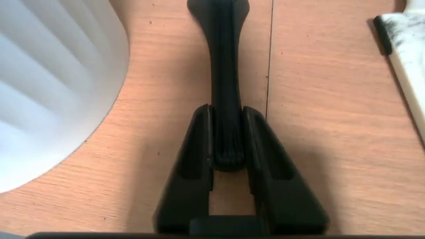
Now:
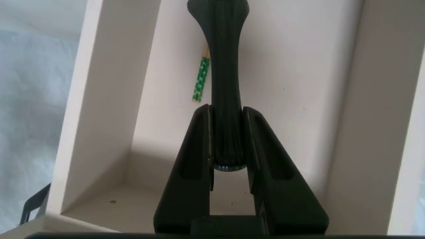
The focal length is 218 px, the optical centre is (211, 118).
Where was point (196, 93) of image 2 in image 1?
out of view
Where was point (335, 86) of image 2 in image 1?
out of view
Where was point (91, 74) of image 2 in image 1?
out of view
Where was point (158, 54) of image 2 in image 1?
out of view
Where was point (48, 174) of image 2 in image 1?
out of view
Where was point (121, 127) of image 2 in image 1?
out of view
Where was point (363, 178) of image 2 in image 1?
out of view
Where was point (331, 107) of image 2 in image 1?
out of view
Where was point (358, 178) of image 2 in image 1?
out of view
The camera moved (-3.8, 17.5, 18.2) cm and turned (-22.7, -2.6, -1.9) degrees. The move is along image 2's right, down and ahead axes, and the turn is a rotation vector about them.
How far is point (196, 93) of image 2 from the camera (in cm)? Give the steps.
Same point in image 1: out of view, so can't triangulate
Depth: about 36.8 cm
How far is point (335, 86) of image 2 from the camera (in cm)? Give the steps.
Same point in image 1: out of view, so can't triangulate
Depth: about 35.0 cm
